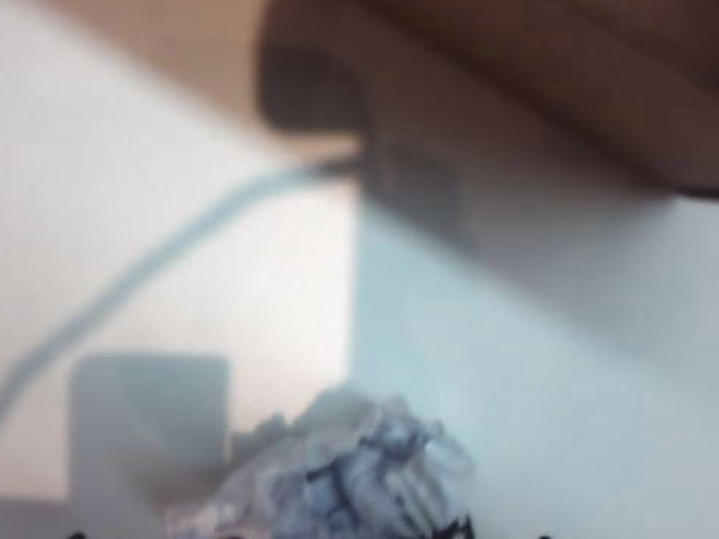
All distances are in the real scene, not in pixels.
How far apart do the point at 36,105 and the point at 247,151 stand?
4.0 cm

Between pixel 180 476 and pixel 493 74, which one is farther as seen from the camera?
pixel 180 476

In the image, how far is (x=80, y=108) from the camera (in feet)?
0.426

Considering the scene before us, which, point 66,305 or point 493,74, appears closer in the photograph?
point 493,74

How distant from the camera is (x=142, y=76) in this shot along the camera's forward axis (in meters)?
0.128

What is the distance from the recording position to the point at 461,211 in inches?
4.88

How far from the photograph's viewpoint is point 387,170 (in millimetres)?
125

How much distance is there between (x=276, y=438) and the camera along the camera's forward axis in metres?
0.133

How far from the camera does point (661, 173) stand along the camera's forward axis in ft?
0.363

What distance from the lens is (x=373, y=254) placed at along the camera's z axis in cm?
12.7

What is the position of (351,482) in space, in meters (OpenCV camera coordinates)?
(-0.001, 0.035, 0.114)

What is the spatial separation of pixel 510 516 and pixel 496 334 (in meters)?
0.035

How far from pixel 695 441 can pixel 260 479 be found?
0.077m

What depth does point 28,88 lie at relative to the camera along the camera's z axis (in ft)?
0.428

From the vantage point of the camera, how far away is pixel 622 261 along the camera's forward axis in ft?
0.399

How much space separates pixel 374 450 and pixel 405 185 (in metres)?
0.046

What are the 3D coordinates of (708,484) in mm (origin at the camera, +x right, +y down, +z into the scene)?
(63, 39, 124)

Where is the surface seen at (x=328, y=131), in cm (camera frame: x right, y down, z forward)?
(-0.5, -2.4, 12.5)

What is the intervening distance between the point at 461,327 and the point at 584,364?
23 mm
